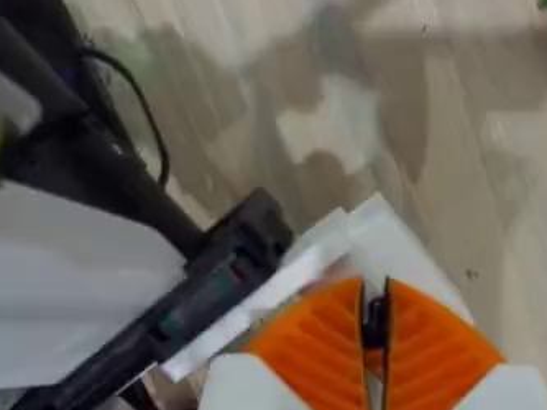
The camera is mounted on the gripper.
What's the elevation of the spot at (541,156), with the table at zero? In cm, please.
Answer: 0.0 cm.
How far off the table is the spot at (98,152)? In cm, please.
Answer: 17.6 cm.
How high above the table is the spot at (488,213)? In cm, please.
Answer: 0.0 cm.
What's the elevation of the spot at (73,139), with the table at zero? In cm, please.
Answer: 18.0 cm.
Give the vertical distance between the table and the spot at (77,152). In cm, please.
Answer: 18.2 cm.
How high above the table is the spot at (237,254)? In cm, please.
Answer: 19.4 cm.
